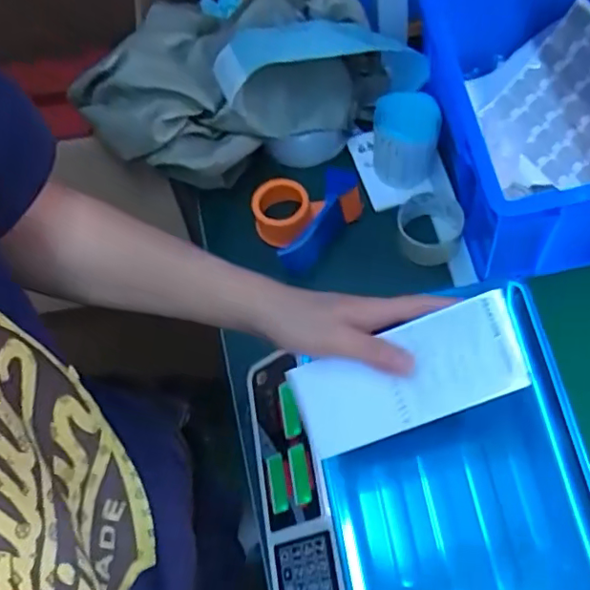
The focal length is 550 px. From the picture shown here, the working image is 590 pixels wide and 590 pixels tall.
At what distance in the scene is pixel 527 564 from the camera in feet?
1.47

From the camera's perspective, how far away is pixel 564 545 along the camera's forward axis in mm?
434

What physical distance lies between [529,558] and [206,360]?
438mm

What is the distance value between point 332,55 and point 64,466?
56.8cm

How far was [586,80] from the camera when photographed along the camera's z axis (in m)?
0.68

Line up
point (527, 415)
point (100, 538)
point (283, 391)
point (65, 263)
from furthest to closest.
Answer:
1. point (283, 391)
2. point (527, 415)
3. point (65, 263)
4. point (100, 538)

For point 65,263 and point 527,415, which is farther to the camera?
point 527,415

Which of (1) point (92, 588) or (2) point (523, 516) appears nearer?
(1) point (92, 588)

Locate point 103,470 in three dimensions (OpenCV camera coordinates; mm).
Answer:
(-118, 115, 368)

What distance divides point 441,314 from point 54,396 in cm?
24.3

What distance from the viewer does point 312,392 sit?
15.79 inches

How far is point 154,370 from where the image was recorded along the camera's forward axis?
0.72 metres

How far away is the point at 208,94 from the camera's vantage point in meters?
0.75

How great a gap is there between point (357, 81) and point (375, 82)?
0.04 metres

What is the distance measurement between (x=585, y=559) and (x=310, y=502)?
26.3cm

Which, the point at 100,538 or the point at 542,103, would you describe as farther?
the point at 542,103

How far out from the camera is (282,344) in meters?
0.41

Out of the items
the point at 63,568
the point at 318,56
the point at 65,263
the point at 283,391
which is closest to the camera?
the point at 63,568

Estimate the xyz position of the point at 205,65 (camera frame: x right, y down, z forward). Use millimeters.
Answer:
(-101, -287, 798)

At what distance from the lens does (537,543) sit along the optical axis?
453mm

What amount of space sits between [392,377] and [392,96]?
0.48 meters

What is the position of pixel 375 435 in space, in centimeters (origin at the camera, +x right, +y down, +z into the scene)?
(5.9, 10.2, 37.9)

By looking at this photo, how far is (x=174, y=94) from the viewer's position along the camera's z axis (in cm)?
73.2
